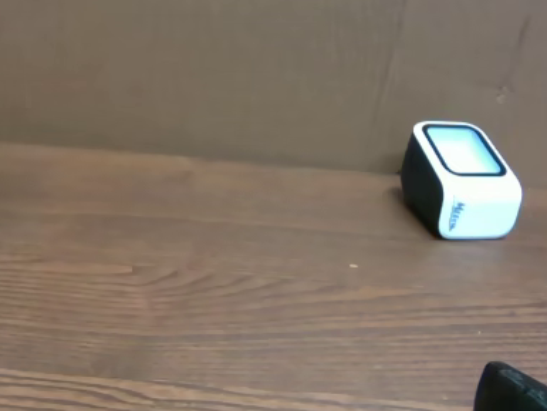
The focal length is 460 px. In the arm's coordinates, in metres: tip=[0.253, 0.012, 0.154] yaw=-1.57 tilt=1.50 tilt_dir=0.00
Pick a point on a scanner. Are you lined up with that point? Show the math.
Scanner: pixel (462, 181)
Where the gripper would land if lowered vertically: below the picture
Offset right in the picture ≈ 0.248 m
Offset up in the picture ≈ 0.361 m
Picture right, in the arm's axes = (cos(yaw), sin(yaw)) = (cos(-1.57), sin(-1.57)) = (0.001, -1.000)
Picture up, in the arm's axes = (-sin(yaw), cos(yaw)) = (1.000, 0.001)
Move = offset right * picture right + offset up * picture up = 0.248 * (0.001, -1.000) + 0.361 * (1.000, 0.001) = (0.361, -0.248) m
Goal = tip + move = (0.253, 0.012) + (0.361, -0.248) = (0.614, -0.236) m
Distance to move = sqrt(0.361^2 + (-0.248)^2) = 0.438 m
Lined up (within 0.02 m)? 0.438 >= 0.02, so no
